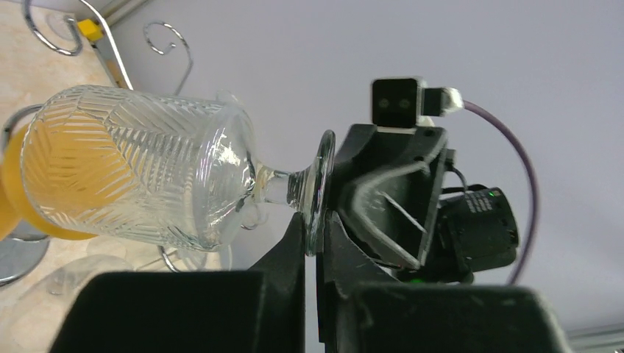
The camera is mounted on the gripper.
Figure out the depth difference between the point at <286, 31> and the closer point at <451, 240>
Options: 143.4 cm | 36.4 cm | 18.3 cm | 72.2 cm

36.4 cm

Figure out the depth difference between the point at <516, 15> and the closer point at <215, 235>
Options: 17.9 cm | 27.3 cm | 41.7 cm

41.7 cm

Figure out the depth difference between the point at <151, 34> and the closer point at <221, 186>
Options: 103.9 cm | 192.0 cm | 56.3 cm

56.3 cm

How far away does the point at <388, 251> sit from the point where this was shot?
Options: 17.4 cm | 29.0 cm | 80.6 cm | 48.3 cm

17.4 cm

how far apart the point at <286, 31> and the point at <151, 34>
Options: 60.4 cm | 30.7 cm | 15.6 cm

30.7 cm

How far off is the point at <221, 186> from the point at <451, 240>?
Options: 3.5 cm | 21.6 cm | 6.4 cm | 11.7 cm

21.6 cm

